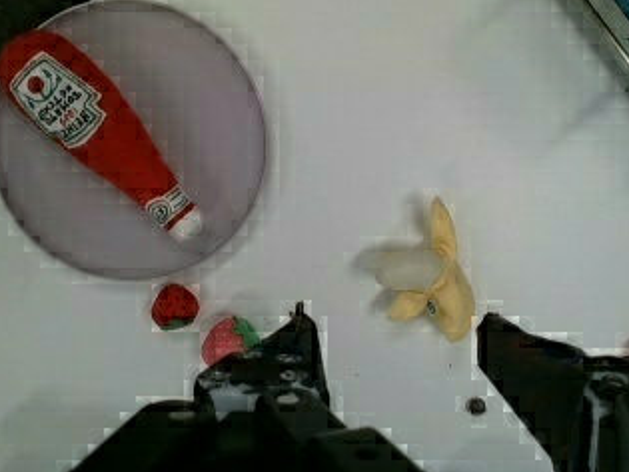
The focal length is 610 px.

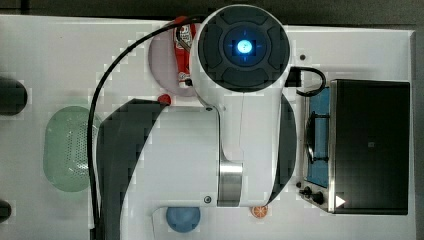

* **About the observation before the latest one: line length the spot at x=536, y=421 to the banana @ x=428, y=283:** 16.7 in
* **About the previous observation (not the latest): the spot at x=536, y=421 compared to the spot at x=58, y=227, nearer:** the spot at x=536, y=421
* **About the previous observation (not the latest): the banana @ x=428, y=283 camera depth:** 22.4 in
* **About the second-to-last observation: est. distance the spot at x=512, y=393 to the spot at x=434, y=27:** 20.1 in
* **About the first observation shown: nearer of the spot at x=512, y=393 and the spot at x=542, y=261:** the spot at x=512, y=393
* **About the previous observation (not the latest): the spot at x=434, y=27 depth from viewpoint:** 23.8 in
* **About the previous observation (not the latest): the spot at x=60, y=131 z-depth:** 19.3 in
